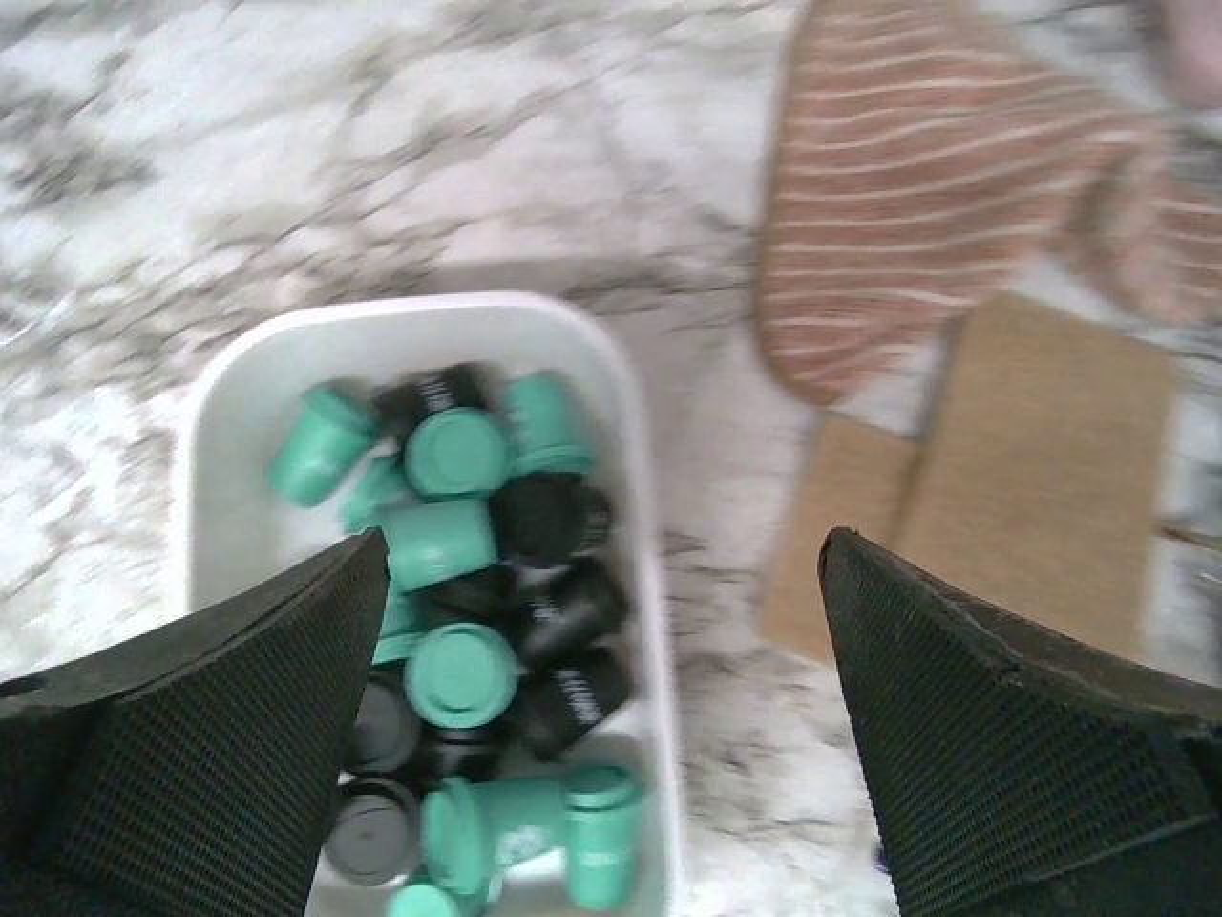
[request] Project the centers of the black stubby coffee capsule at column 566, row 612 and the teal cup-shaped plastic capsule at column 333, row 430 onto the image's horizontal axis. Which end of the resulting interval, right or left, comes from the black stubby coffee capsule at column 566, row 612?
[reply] right
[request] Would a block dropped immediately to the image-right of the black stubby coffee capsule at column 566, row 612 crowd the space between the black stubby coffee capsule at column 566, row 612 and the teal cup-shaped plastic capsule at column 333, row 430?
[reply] no
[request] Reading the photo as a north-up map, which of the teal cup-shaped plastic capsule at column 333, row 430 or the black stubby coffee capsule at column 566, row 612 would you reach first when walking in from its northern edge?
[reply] the teal cup-shaped plastic capsule
